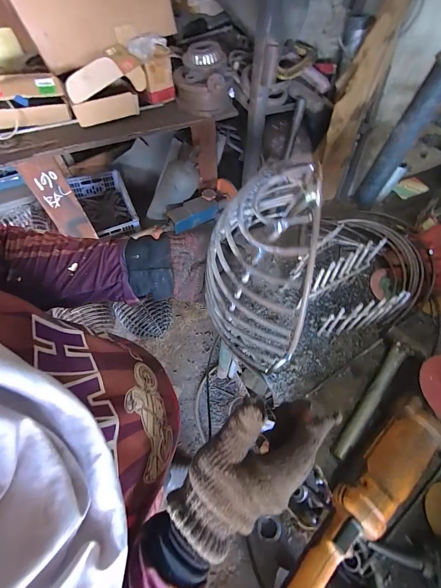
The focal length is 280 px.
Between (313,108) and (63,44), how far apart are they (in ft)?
3.269

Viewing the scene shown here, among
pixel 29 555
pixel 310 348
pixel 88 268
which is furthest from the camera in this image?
pixel 310 348

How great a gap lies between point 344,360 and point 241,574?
1.010 metres

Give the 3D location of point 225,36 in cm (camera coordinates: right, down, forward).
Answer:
(2.5, -130.7, 137.7)

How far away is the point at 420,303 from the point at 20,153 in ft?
3.885

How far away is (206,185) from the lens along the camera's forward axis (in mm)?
1382

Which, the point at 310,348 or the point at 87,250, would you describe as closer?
the point at 87,250

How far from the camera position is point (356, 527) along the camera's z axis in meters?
0.313

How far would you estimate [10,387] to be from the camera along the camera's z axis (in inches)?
6.81

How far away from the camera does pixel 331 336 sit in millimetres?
490

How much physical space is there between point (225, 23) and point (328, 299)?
5.294 ft

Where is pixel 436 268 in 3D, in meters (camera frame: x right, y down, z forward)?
(0.409, -0.049, 0.504)

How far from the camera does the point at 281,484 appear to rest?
24.4cm

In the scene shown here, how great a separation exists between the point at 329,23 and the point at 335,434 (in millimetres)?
1517

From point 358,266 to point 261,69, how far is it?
0.847 metres

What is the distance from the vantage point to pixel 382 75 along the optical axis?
0.867 meters

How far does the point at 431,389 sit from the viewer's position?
0.370 m

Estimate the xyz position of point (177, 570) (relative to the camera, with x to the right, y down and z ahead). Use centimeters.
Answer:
(-3.6, 23.3, 23.8)

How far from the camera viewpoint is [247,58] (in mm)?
1190

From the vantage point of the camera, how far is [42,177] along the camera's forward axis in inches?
39.01

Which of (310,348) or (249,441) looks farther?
(310,348)

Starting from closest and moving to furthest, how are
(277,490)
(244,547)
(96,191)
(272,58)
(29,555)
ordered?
(29,555), (277,490), (272,58), (244,547), (96,191)

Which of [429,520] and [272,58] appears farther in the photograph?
[272,58]
